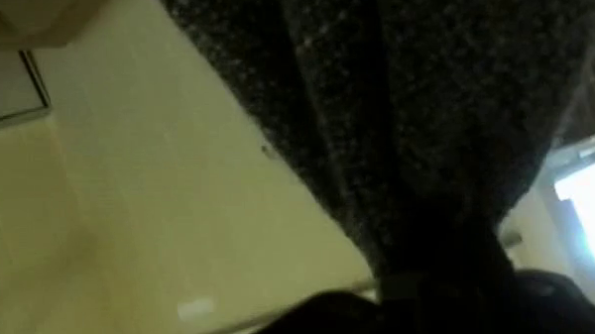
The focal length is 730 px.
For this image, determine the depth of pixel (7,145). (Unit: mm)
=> 1228 millimetres
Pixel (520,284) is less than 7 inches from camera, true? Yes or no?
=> Yes
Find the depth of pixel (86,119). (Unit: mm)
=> 1142 millimetres
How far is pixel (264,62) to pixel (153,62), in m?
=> 0.875 metres
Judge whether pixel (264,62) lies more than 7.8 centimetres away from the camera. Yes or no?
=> Yes
